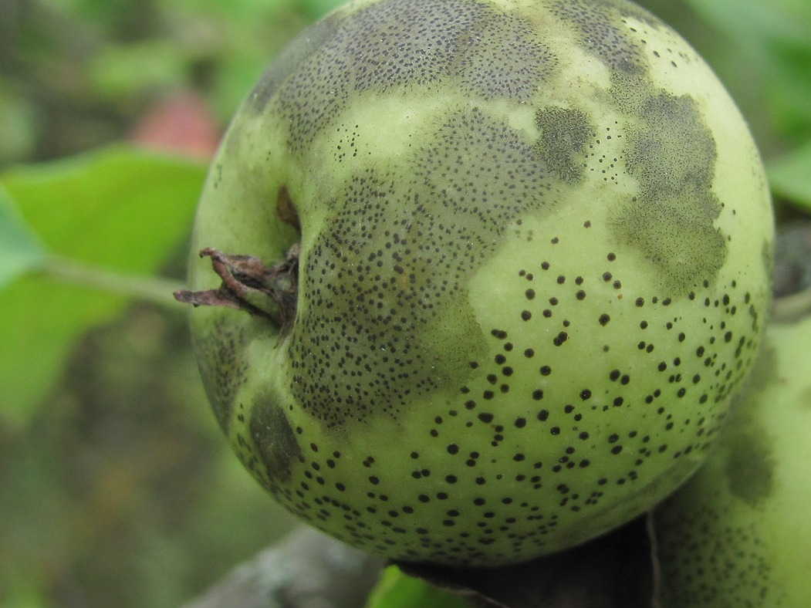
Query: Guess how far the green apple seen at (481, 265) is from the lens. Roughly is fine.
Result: 17 centimeters.
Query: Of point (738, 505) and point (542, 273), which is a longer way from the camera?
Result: Point (738, 505).
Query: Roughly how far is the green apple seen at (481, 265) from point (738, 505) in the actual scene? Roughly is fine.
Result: 5 centimeters.
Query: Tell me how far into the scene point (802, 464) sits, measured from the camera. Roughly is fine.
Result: 19 centimeters.
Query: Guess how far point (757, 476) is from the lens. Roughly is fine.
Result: 20 centimeters.
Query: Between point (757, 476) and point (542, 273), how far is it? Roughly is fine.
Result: 5 centimeters.
